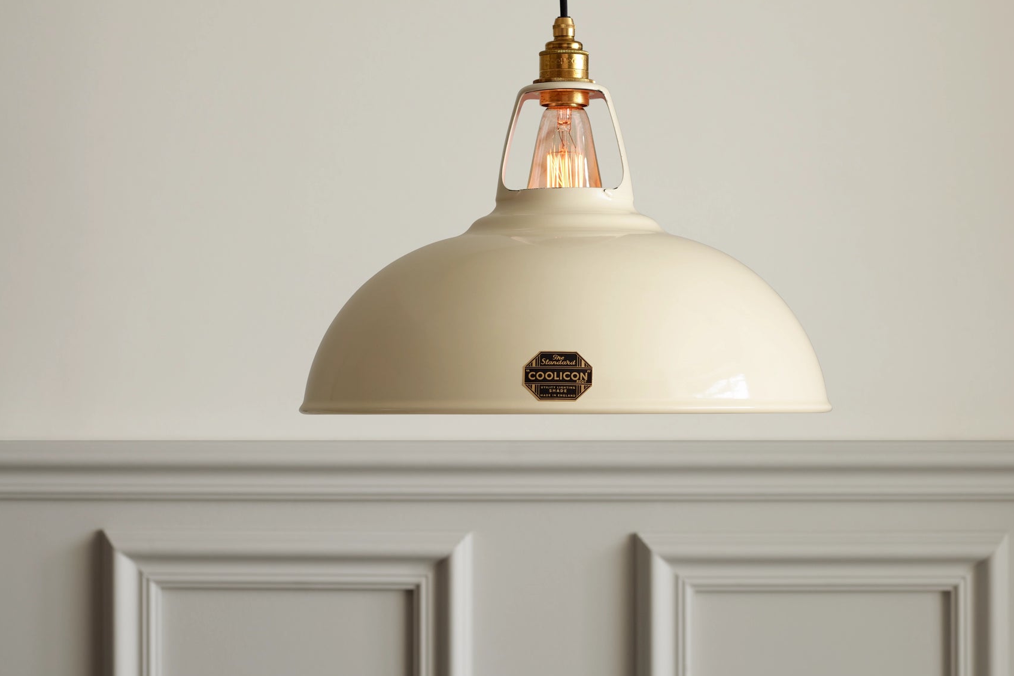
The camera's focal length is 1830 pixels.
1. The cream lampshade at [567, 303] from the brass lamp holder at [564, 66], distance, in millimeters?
232 millimeters
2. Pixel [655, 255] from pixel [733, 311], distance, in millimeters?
67 millimeters
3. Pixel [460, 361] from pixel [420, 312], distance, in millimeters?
54 millimeters
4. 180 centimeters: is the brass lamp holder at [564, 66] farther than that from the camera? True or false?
false
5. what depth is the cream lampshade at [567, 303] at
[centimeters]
123.5 centimeters
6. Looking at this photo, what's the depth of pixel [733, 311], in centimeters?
126.1 centimeters
